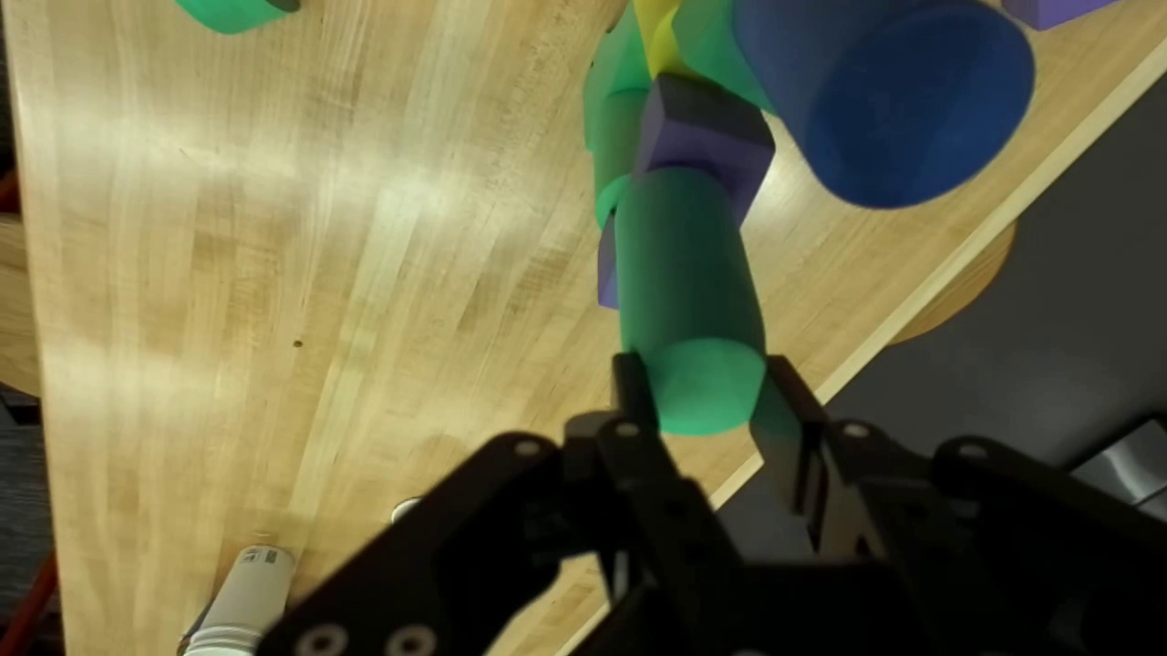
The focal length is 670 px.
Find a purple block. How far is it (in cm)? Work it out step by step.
Location: (707, 135)
Endpoints: (642, 117), (766, 173)
Size in the image = sqrt((766 - 642)^2 + (173 - 117)^2) = 136 px
Actual size ≈ 4.3 cm
Depth = focal length * actual size / size in the image = 670 * 4.3 / 136 = 21.2 cm
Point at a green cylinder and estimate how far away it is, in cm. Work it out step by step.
Location: (690, 312)
Endpoints: (620, 314), (754, 287)
Size in the image = sqrt((754 - 620)^2 + (314 - 287)^2) = 137 px
Actual size ≈ 3.4 cm
Depth = focal length * actual size / size in the image = 670 * 3.4 / 137 = 16.6 cm
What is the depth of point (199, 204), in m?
0.434
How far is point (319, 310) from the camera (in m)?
0.494
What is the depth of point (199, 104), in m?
0.391
